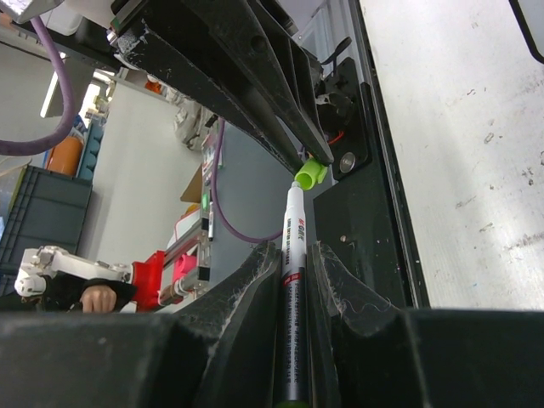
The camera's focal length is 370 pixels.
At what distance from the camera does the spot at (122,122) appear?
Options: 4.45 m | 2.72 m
2.72 m
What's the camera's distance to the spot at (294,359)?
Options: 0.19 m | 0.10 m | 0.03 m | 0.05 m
0.10 m
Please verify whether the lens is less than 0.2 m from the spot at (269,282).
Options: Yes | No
Yes
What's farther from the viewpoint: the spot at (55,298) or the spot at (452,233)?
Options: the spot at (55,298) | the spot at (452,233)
the spot at (55,298)
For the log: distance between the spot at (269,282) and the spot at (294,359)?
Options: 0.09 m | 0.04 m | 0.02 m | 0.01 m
0.02 m
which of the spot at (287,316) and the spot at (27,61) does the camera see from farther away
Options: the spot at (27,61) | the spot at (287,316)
the spot at (27,61)
